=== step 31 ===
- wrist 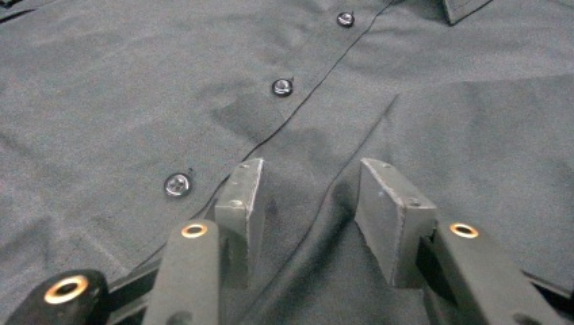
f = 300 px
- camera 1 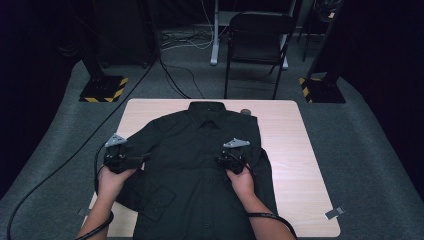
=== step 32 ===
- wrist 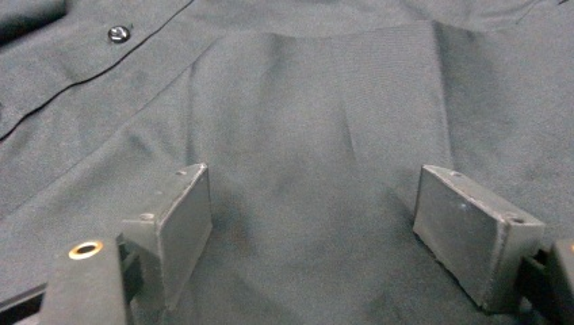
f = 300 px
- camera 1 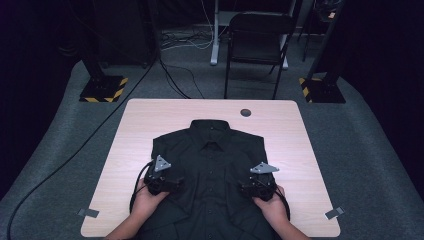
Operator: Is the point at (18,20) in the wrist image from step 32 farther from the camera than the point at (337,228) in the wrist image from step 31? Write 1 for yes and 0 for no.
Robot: 1
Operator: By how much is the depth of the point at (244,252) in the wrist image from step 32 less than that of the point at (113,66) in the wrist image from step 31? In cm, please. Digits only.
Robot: 8.7
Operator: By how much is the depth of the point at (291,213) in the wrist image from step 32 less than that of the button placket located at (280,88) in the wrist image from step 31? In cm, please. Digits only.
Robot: 3.8
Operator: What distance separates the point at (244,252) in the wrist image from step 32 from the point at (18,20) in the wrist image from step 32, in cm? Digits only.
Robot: 18.2
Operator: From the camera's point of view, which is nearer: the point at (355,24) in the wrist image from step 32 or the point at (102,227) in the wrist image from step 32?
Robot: point at (102,227) in the wrist image from step 32
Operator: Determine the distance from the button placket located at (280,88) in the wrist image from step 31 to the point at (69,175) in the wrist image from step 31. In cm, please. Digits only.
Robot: 10.1
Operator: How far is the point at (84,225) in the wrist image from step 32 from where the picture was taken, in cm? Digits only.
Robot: 9.0
